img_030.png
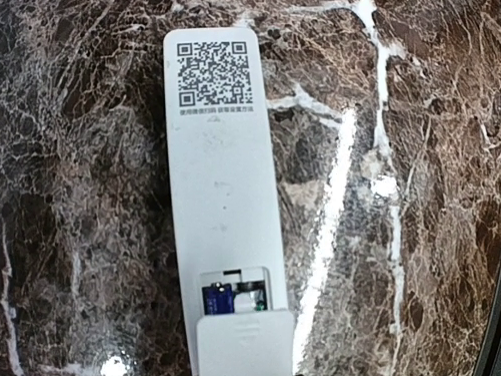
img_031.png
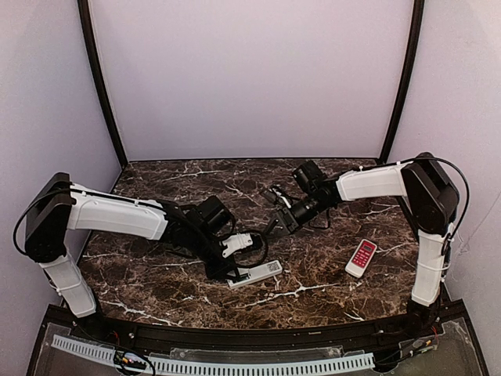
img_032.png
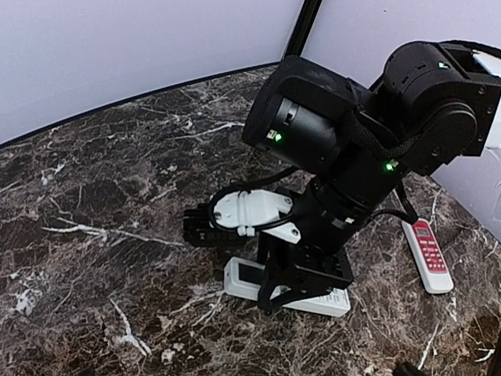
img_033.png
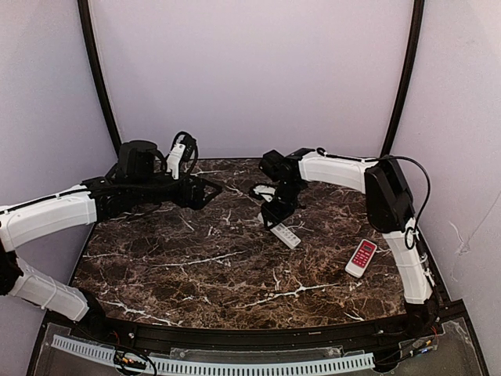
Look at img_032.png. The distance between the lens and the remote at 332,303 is 14.1in.
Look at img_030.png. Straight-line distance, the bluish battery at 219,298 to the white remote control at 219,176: 1.5in.
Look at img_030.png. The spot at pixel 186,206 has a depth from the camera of 4.3in.
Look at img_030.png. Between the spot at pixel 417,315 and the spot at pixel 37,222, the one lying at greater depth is the spot at pixel 417,315.
